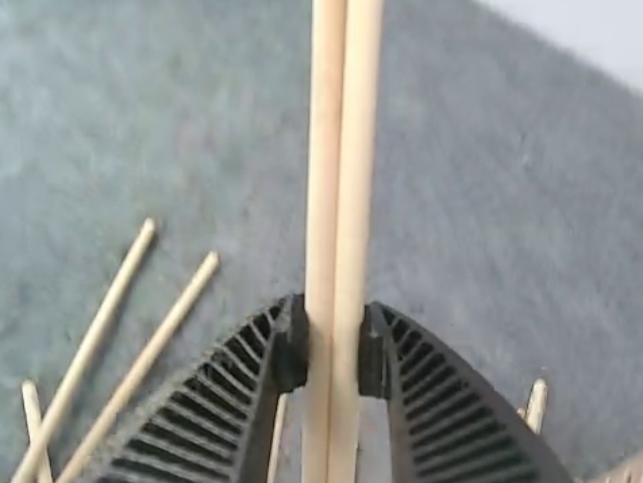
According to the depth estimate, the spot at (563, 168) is 13.2 inches from the camera.
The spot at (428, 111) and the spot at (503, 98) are 1.9 inches apart.
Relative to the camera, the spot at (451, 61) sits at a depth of 14.8 inches.
